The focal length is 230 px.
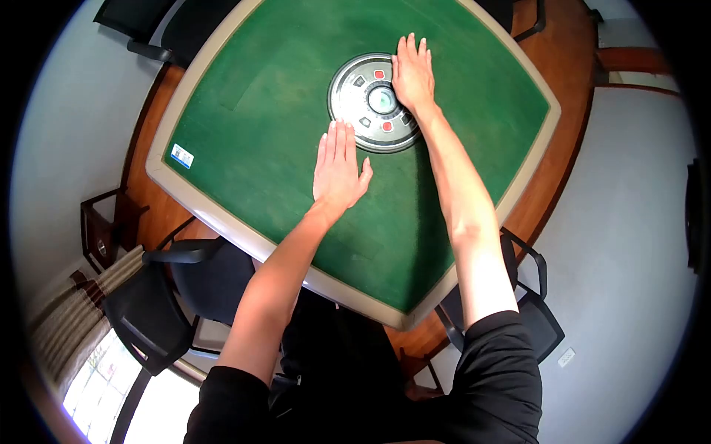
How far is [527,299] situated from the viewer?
92.5cm

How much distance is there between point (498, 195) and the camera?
518 mm

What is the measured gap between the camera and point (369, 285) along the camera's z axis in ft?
1.83

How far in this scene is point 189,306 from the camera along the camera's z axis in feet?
2.90

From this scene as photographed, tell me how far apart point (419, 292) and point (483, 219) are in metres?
0.36

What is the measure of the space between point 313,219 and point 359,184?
4.80 inches

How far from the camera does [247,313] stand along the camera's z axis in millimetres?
247

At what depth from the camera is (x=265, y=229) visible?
0.49 m

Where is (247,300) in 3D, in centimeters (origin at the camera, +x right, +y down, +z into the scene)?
(-14.6, 11.0, 26.4)

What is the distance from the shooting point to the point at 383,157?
47.3cm

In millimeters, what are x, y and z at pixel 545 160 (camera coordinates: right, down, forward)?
(1383, -415, 1184)

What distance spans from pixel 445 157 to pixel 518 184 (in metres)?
0.35

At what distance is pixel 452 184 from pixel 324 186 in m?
0.25

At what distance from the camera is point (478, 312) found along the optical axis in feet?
0.72

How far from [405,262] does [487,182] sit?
11.77 inches

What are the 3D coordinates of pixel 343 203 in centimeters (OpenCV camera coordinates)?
(-2.6, -2.9, 45.6)

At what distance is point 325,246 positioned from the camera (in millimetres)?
521
